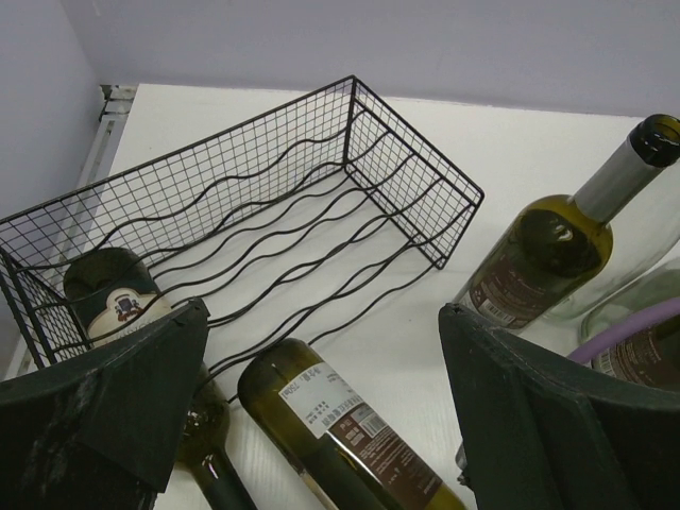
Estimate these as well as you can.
[request] If a hook dragged the wine bottle at (645, 228) horizontally until it lined up with the picture's centre, would it move right or left?
(A) right (B) left
[reply] B
[request] Judging by the camera image, is 'the gripper is not to the right of the label at (125, 303)' true or false?
(A) true (B) false
[reply] B
[request] Gripper shoves the label at (125, 303) sideways, camera view: which way does it go, left or right?
(A) left (B) right
[reply] A
